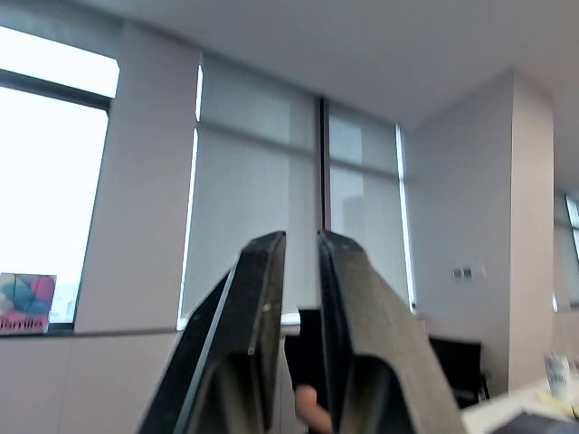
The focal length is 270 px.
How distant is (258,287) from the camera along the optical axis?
0.209 ft

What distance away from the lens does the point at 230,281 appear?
6.6cm

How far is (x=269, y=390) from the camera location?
64 mm

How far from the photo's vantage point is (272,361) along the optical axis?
6.7 centimetres

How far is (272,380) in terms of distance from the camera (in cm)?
6.7

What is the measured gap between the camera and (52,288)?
1.254 m
